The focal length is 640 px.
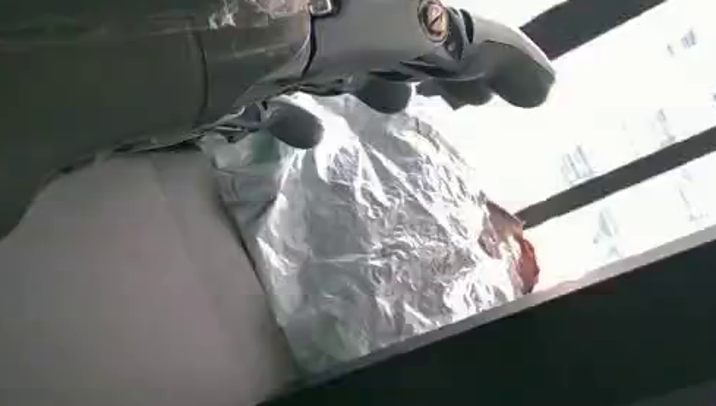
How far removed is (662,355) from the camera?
0.229 m

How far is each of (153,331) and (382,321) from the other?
149 millimetres

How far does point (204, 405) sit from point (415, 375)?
0.100m

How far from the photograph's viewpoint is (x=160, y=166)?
349 mm

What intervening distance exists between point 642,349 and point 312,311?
200mm

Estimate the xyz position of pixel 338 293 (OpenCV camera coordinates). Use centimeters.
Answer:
(-1.1, 5.6, 38.9)

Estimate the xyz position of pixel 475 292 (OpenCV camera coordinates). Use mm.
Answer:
(88, 67, 467)

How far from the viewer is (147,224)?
0.319m

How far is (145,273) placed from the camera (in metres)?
0.304

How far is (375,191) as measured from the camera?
0.453 m

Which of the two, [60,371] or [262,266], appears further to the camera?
[262,266]

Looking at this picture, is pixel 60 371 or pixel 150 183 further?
pixel 150 183

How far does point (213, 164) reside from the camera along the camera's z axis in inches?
15.25

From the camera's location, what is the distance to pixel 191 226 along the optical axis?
0.346 meters

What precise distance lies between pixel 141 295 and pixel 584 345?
19.7 centimetres

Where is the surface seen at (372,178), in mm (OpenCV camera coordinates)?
(11, -17, 462)

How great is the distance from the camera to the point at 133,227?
31.1 centimetres

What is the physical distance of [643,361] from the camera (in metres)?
0.233

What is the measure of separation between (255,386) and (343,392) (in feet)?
0.187

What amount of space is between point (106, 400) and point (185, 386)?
0.140 ft
